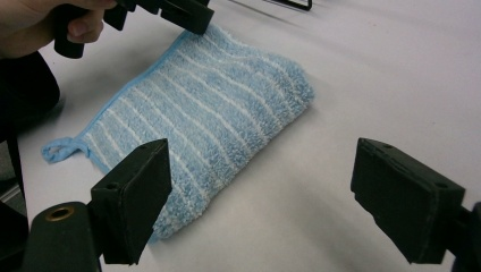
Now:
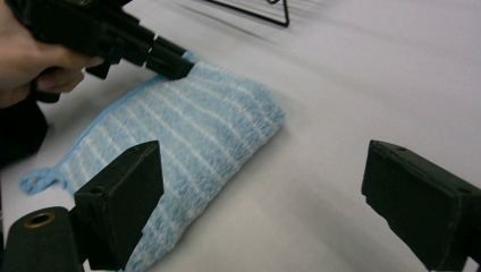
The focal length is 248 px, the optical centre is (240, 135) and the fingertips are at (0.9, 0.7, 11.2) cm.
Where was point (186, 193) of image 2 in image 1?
[217, 162]
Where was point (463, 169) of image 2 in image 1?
out of view
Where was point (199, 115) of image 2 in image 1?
[227, 85]
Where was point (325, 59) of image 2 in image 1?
[348, 41]
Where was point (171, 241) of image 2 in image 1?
[199, 209]
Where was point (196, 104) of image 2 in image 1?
[224, 74]
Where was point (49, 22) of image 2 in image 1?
out of view
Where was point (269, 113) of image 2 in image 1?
[301, 92]
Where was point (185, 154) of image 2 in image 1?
[216, 125]
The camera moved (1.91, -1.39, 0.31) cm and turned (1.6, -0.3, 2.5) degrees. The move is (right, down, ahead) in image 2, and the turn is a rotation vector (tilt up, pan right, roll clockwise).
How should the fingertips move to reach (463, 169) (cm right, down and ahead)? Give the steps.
Same point in image 1: out of view, so can't triangulate
Depth by eye ≈ 13.9 cm
Right of the camera ≈ 12.7 cm
Down from the camera ≈ 1.9 cm
From the fingertips = (right, down, depth) - fingertips = (12.7, 1.9, 13.9) - (0.9, 0.7, 11.2) = (11.8, 1.2, 2.7) cm
Between the fingers? no
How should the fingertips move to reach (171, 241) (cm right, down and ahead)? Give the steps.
Same point in image 1: (199, 209)
Lens distortion: small
With the camera's turn undone = (199, 209) rotated by (-1.6, 0.3, -2.5) degrees = (203, 218)
Parallax in x = 203 - 171 = 32 px
Pixels from centre = 203 - 240 = -37 px
Depth = (focal length * move right - pixels from centre * move ahead) / parallax = (248 * 1.91 - (-37) * 0.31) / 32 = (473.68 - (-11.47)) / 32 = 485.15 / 32 = 15.2 cm
Right of the camera = (x - centre x) * depth / focal length = (171 - 240) * 15.2 / 248 = -4.2 cm
Down from the camera = (y - centre y) * depth / focal length = (241 - 135) * 15.2 / 248 = 6.5 cm
From the fingertips = (right, down, depth) - fingertips = (-4.2, 6.5, 15.2) - (0.9, 0.7, 11.2) = (-5.1, 5.8, 4.0) cm
Between the fingers? no
